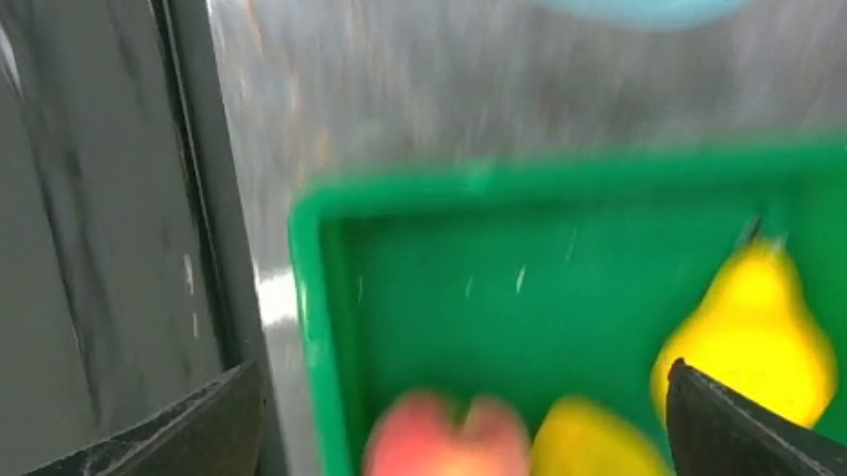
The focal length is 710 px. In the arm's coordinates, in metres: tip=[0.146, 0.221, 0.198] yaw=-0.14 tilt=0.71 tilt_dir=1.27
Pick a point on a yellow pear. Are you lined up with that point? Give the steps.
Yellow pear: at (751, 333)
Where the gripper would land if lowered vertically: (411, 266)
Error right in the picture ≈ 0.141 m
Error up in the picture ≈ -0.026 m
Picture right, in the arm's axes = (cos(yaw), sin(yaw)) = (cos(-0.14), sin(-0.14)) = (0.990, -0.140)
Picture up, in the arm's axes = (-sin(yaw), cos(yaw)) = (0.140, 0.990)
Move = error right · picture right + error up · picture up = 0.141 · (0.990, -0.140) + (-0.026) · (0.140, 0.990) = (0.136, -0.045) m
New position = tip + move = (0.146, 0.221) + (0.136, -0.045) = (0.282, 0.176) m
Length of the move = √(0.136² + (-0.045)²) = 0.143 m
Lined up (within 0.02 m)? 0.143 ≥ 0.02, so no
